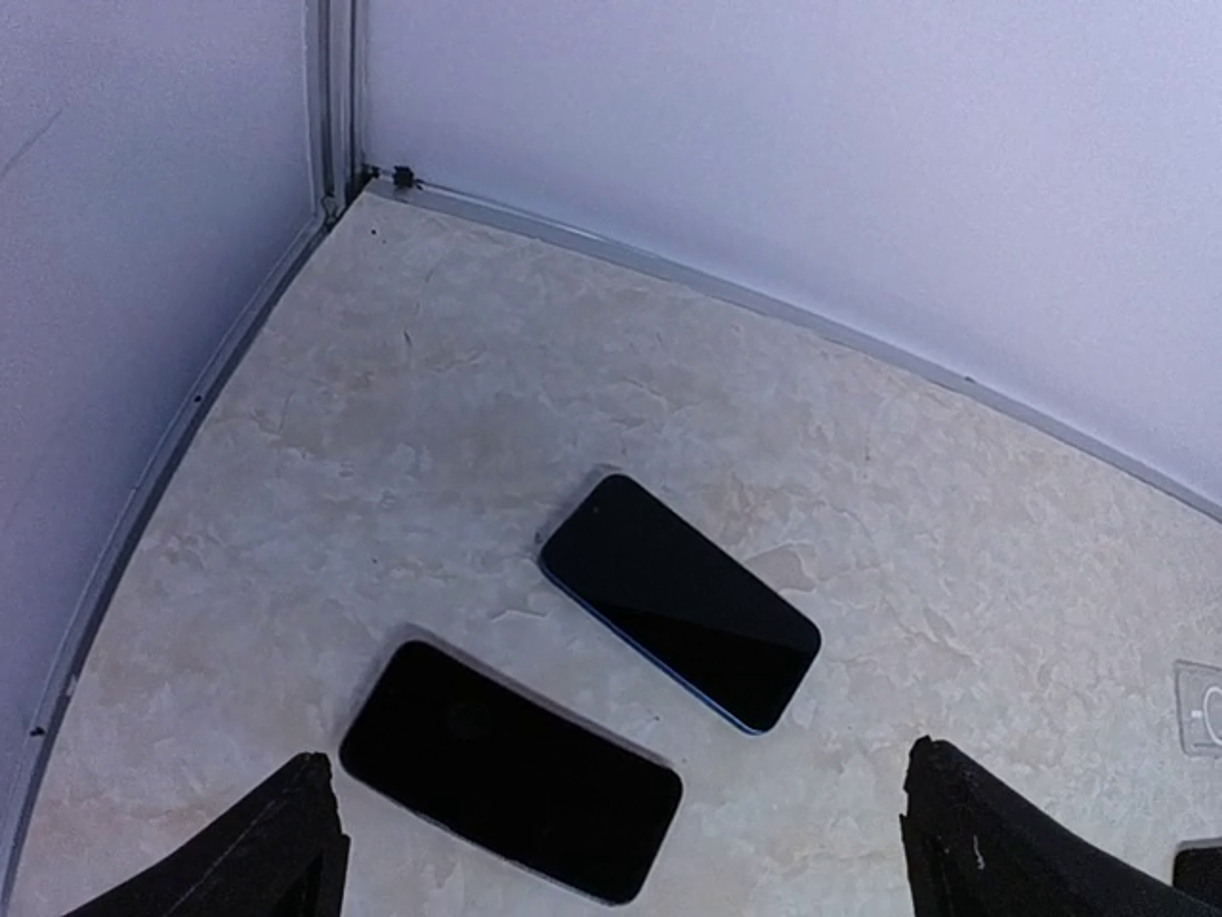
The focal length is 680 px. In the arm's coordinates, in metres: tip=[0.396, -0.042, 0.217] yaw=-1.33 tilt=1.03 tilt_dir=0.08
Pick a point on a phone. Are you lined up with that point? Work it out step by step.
Phone: pixel (541, 791)
Going straight down, the gripper lands at: (502, 819)
Offset right in the picture ~ 0.017 m
Offset up in the picture ~ 0.013 m
Picture right, in the arm's axes = (cos(yaw), sin(yaw)) = (cos(-1.33), sin(-1.33)) = (0.238, -0.971)
Picture up, in the arm's axes = (-sin(yaw), cos(yaw)) = (0.971, 0.238)
Move = offset right * picture right + offset up * picture up = 0.017 * (0.238, -0.971) + 0.013 * (0.971, 0.238) = (0.017, -0.013) m
Goal = tip + move = (0.396, -0.042) + (0.017, -0.013) = (0.413, -0.055) m
Distance to move = sqrt(0.017**2 + (-0.013)**2) = 0.021 m
Lined up (within 0.02 m)? 0.021 >= 0.02, so no
